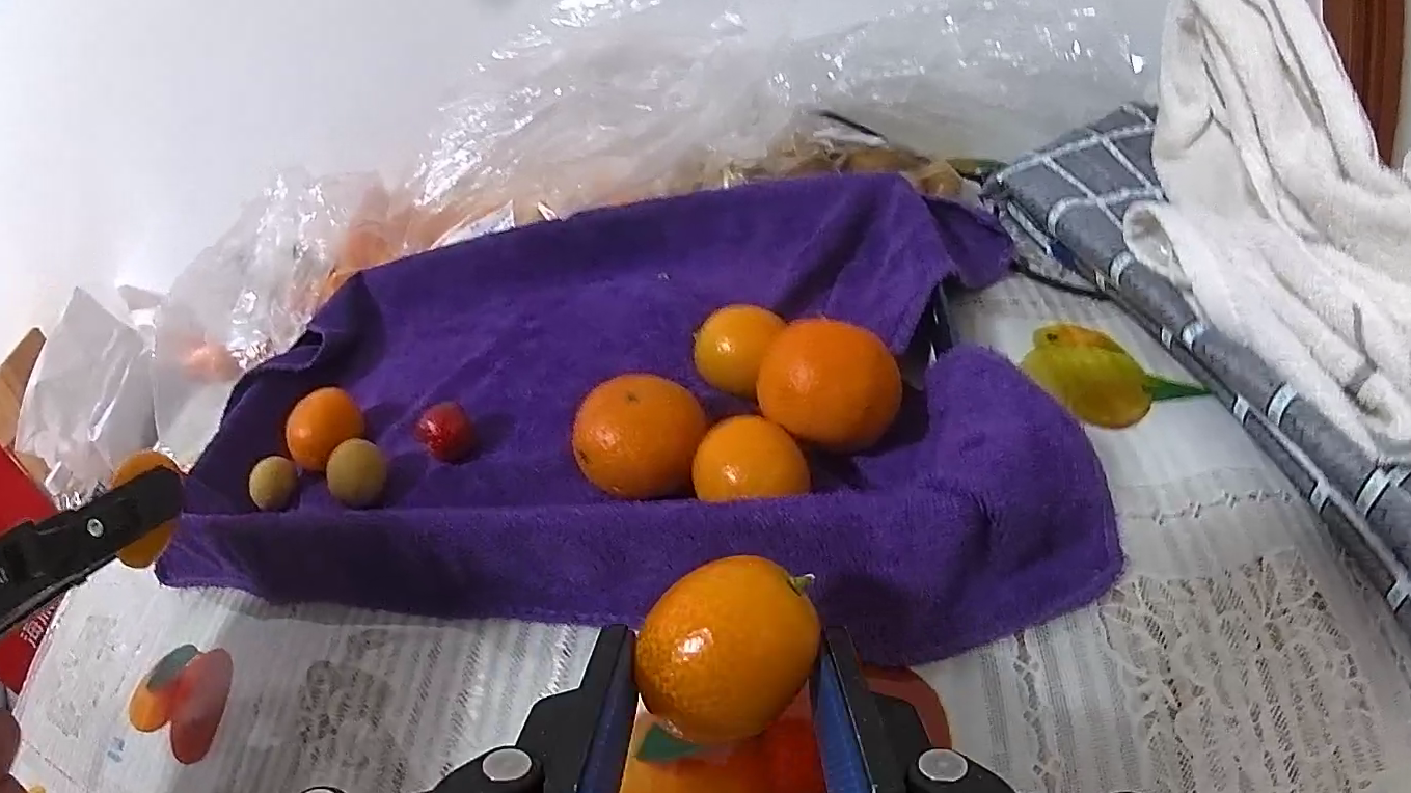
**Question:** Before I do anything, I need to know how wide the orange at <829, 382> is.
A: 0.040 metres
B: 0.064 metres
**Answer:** A

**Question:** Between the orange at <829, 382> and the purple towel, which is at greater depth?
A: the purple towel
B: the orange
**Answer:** B

